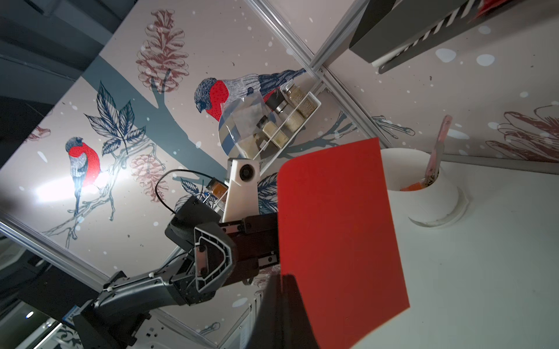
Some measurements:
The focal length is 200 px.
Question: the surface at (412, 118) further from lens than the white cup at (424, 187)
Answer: yes

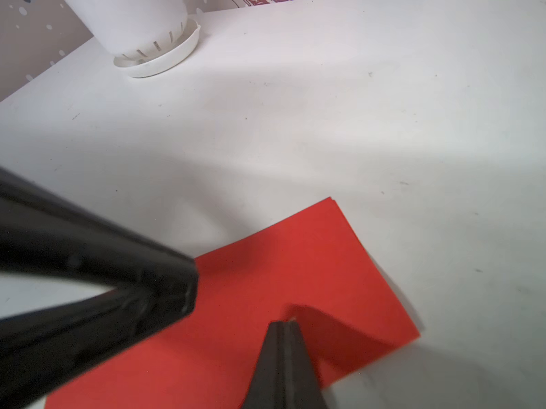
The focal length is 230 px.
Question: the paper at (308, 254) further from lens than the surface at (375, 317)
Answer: yes

